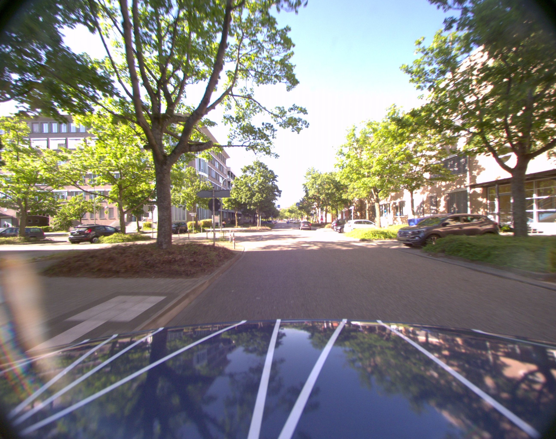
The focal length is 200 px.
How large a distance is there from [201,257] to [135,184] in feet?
43.4

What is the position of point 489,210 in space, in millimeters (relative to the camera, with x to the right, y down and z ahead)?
(18519, -1019, 17181)

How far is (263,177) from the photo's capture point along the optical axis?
33.5m

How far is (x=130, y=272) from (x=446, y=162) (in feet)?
94.3

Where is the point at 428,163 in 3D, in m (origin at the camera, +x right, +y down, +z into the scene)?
(16.47, -6.37, 21.48)

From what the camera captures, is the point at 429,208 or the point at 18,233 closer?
the point at 18,233

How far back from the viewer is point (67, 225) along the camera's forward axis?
3615 centimetres

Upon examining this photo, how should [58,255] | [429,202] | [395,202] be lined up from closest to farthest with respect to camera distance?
[58,255] → [429,202] → [395,202]

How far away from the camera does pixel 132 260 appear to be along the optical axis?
5.86 metres

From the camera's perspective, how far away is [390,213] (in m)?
36.1

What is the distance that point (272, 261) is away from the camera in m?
8.04

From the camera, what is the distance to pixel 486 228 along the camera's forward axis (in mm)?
9366

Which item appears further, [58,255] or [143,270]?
[58,255]

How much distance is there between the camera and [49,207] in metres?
29.8

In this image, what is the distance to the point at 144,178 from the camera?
15000 mm

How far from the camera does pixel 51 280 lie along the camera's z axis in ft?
15.8

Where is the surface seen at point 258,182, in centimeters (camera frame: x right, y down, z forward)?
(-350, -672, 3327)

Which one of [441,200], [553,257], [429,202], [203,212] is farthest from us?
[203,212]

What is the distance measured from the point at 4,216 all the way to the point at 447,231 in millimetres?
71197

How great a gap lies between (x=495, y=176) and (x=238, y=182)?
106ft

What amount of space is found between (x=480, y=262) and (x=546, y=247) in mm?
1833

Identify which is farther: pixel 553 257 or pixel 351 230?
pixel 351 230

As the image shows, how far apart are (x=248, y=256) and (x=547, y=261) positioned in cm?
944
